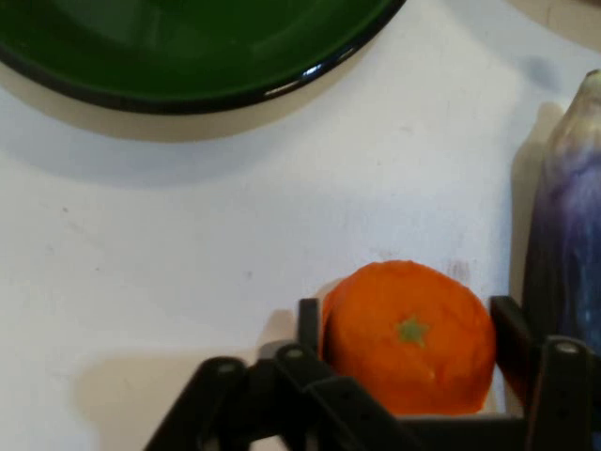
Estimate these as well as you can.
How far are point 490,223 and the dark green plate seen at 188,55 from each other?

Close to 5.6 in.

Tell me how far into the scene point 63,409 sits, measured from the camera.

Its depth is about 8.5 in.

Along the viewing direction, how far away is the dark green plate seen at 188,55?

Somewhere near 9.3 in.

